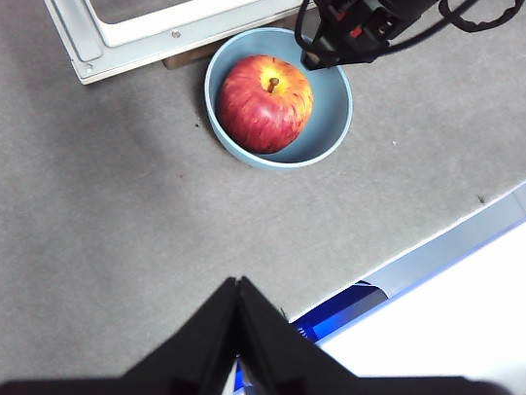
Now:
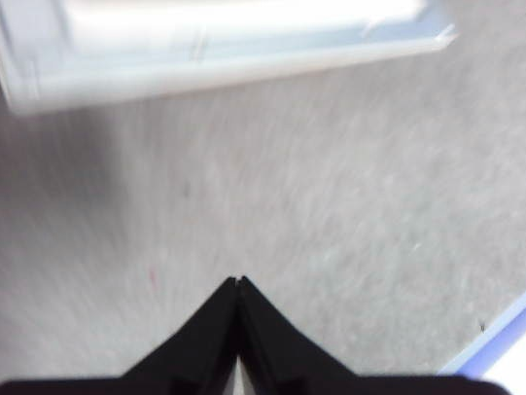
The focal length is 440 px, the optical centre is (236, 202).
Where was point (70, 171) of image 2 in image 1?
[131, 126]
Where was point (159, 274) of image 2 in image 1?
[187, 174]
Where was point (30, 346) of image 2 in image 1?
[122, 211]
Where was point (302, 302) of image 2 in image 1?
[290, 186]
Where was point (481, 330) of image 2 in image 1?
[480, 202]
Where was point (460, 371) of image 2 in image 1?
[459, 234]
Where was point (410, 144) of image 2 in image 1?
[379, 70]
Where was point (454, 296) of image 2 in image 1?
[443, 177]
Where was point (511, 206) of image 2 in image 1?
[509, 100]
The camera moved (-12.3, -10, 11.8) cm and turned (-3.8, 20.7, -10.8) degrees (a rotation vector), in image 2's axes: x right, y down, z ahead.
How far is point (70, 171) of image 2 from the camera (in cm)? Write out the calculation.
Same point in image 1: (131, 126)
Lens distortion: small
Corrected for the turn = (131, 126) rotated by (3.8, -20.7, 10.8) degrees = (-41, 41)
Shift in y = 41 − 171 = -130 px
Pixels from centre = 41 − 202 = -161 px
Depth = (focal length × move down − pixels from centre × move ahead) ÷ shift = (440 × (-10) − (-161) × 11.8) ÷ (-130) = (-4400 − (-1899.8)) ÷ (-130) = -2500.2 ÷ (-130) = 19.2 cm
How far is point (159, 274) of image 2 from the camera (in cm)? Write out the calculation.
Same point in image 1: (187, 174)
Lens distortion: small
Corrected for the turn = (187, 174) rotated by (3.8, -20.7, 10.8) degrees = (21, 113)
Shift in y = 113 − 274 = -161 px
Pixels from centre = 113 − 202 = -89 px
Depth = (focal length × move down − pixels from centre × move ahead) ÷ shift = (440 × (-10) − (-89) × 11.8) ÷ (-161) = (-4400 − (-1050.2)) ÷ (-161) = -3349.8 ÷ (-161) = 20.8 cm
